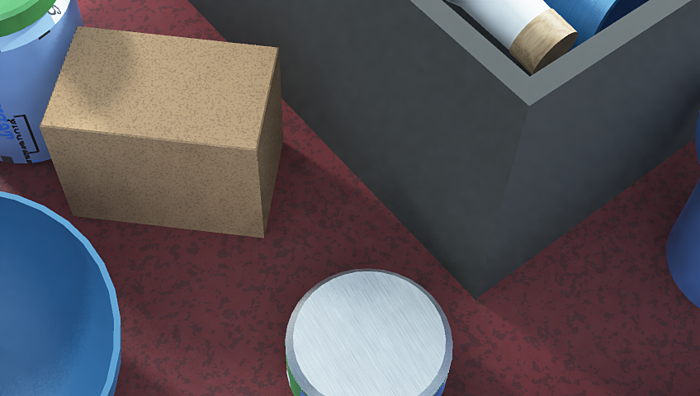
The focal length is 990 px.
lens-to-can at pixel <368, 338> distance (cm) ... 49.8
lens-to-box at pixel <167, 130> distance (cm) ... 50.5
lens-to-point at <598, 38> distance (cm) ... 43.4
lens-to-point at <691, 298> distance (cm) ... 55.4
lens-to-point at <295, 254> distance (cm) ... 56.5
